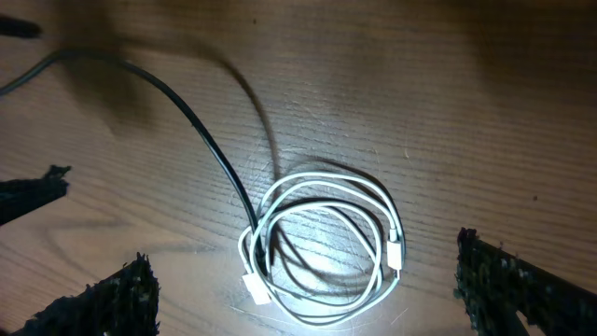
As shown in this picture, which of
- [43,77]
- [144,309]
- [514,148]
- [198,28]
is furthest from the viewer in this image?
[43,77]

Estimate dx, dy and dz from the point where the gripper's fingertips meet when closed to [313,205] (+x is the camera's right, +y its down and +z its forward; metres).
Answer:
(0.012, -0.010, 0.100)

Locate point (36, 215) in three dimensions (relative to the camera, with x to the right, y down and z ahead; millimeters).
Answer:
(-236, 44, 272)

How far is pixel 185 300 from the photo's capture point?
0.827 ft

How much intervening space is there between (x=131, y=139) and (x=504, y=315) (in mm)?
234

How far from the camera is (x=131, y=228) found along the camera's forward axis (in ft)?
0.809

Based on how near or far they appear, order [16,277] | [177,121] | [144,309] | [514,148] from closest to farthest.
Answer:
[144,309], [514,148], [177,121], [16,277]

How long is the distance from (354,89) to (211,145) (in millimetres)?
100

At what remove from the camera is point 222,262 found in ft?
0.758

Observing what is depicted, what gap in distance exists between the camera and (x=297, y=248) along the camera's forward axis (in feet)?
0.690

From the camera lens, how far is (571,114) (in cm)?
14.9

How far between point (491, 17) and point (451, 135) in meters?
0.060

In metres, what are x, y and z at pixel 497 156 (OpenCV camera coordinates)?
(0.109, -0.006, 0.163)

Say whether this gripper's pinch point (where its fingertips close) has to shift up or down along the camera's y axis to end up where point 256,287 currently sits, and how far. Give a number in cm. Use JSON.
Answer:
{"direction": "down", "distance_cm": 5.6}

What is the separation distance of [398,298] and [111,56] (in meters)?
0.256

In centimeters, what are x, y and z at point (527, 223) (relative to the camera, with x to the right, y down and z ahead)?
(13.0, 3.2, 16.8)

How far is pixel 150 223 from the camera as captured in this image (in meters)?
0.239

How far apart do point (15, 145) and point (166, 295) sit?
0.181 m

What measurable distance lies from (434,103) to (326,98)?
0.195ft

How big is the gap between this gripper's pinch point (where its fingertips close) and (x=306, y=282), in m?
0.130

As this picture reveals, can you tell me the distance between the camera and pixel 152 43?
197 millimetres

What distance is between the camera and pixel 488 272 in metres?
0.077

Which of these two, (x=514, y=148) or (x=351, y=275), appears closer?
(x=514, y=148)

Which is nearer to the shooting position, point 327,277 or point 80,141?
point 327,277

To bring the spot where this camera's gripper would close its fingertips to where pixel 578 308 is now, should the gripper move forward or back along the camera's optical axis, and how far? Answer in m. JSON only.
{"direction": "back", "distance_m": 0.040}

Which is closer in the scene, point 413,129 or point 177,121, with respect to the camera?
point 413,129

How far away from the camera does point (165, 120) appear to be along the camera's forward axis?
210 millimetres
